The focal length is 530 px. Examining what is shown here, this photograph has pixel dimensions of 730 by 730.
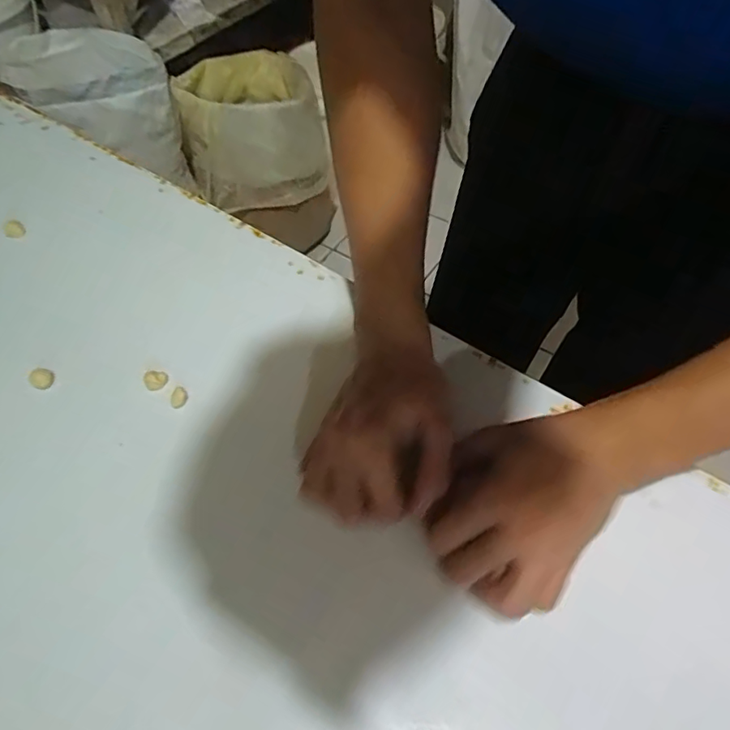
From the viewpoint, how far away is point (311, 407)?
43.4cm

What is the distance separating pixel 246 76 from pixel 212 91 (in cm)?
11.6

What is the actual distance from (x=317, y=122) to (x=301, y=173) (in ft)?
0.446

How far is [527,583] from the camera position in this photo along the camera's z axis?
1.027 ft

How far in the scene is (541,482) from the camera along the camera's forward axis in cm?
31.9

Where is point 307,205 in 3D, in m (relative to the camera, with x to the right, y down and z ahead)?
(-0.159, -0.437, 1.445)

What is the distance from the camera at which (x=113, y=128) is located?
110.2cm

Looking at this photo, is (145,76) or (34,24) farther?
(34,24)

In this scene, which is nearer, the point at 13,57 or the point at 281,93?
the point at 13,57

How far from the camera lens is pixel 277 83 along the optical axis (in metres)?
1.532

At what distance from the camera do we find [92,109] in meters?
1.107

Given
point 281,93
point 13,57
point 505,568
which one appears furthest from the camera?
point 281,93

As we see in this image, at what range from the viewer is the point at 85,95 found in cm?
102.2

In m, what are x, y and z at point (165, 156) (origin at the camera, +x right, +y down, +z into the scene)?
(-0.454, -0.474, 1.198)

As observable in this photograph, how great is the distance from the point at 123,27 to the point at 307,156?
0.494m

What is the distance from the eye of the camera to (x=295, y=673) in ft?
1.034

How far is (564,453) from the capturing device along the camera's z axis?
1.065 feet

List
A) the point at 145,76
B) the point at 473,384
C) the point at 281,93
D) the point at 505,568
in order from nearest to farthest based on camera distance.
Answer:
the point at 505,568
the point at 473,384
the point at 145,76
the point at 281,93

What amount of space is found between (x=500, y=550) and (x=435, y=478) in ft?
0.192

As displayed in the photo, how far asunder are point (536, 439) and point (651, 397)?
0.077 m

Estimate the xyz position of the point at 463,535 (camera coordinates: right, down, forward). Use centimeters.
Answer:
(6.0, 10.4, 32.0)

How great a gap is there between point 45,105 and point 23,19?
37.7 centimetres

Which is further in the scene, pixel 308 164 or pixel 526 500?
pixel 308 164
